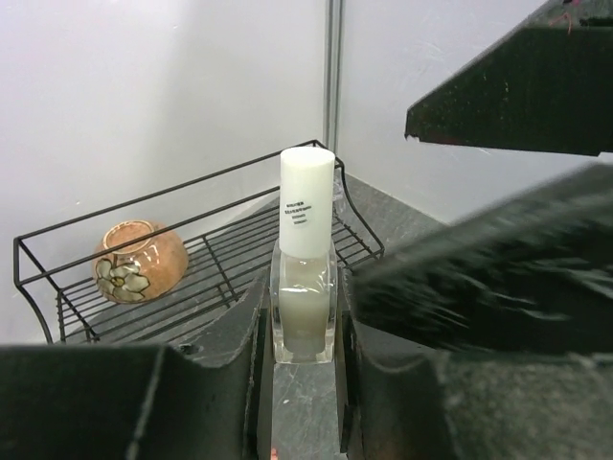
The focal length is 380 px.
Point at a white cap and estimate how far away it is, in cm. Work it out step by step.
Pixel: (307, 167)
Edge pixels: (305, 258), (308, 147)
Span in pixels = √((308 - 305)² + (258 - 147)²) = 111 px
True span ≈ 3.2 cm
Distance from the camera = focal length × true span / span in pixels = 380 × 3.2 / 111 = 11.0 cm
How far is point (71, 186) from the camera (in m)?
0.550
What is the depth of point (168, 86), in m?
0.592
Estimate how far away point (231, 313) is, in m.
0.100
